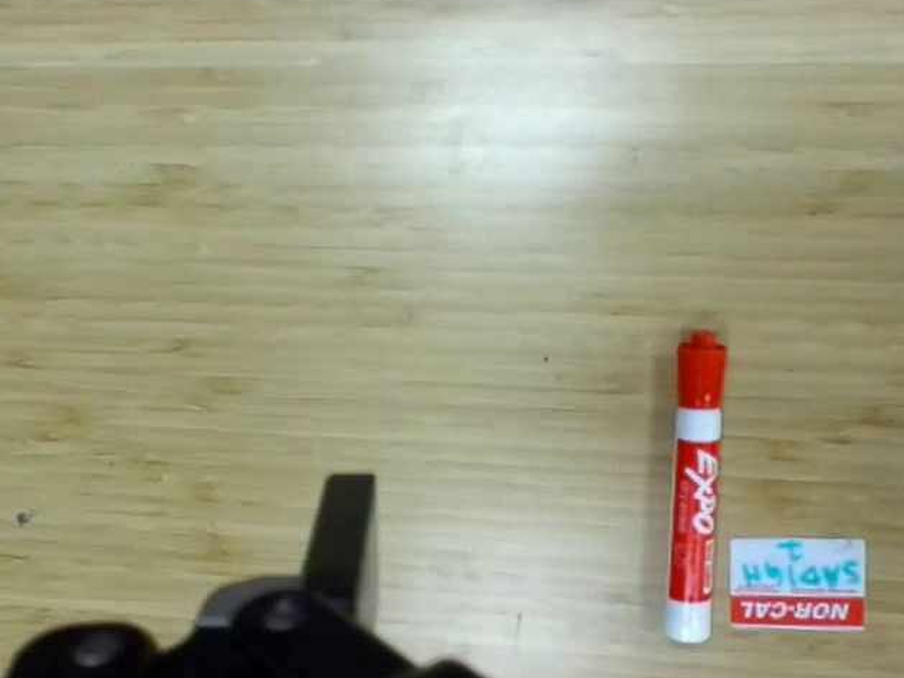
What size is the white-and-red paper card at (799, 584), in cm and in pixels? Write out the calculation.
True span ~ 5.2 cm
Endpoints: (730, 584), (865, 584)
Span in pixels = 865 - 730 = 135 px
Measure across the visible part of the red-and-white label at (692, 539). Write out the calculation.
True span ~ 6.2 cm
Endpoints: (689, 601), (699, 443)
Span in pixels = sqrt((699 - 689)**2 + (601 - 443)**2) = 158 px
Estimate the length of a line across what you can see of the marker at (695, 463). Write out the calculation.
True span ~ 12.2 cm
Endpoints: (685, 643), (703, 330)
Span in pixels = sqrt((703 - 685)**2 + (643 - 330)**2) = 314 px
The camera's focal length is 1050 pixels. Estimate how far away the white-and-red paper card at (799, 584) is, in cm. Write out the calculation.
Depth = focal length * true span / span in pixels = 1050 * 5.2 / 135 = 40.4 cm
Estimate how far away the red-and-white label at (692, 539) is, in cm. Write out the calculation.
Depth = focal length * true span / span in pixels = 1050 * 6.2 / 158 = 41.2 cm
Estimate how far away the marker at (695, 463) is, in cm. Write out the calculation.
Depth = focal length * true span / span in pixels = 1050 * 12.2 / 314 = 40.8 cm
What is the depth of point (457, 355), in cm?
41.9
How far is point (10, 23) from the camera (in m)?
0.424
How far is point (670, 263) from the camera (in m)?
0.398
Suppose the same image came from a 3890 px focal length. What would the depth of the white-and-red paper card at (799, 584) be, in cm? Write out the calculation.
Depth = focal length * true span / span in pixels = 3890 * 5.2 / 135 = 149.8 cm
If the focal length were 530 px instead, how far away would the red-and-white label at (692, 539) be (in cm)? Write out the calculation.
Depth = focal length * true span / span in pixels = 530 * 6.2 / 158 = 20.8 cm
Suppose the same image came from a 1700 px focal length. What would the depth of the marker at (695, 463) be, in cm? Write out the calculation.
Depth = focal length * true span / span in pixels = 1700 * 12.2 / 314 = 66.1 cm
